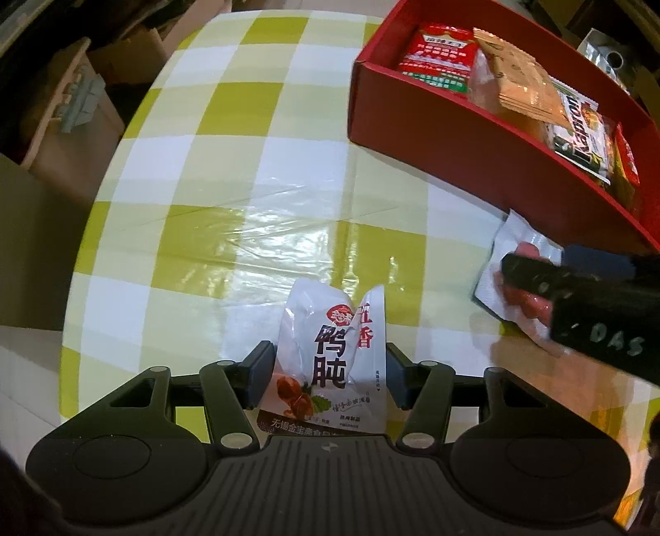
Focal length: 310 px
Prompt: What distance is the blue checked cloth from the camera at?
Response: I don't see the blue checked cloth anywhere in the frame.

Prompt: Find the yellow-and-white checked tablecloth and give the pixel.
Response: (231,173)

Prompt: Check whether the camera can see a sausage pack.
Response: Yes

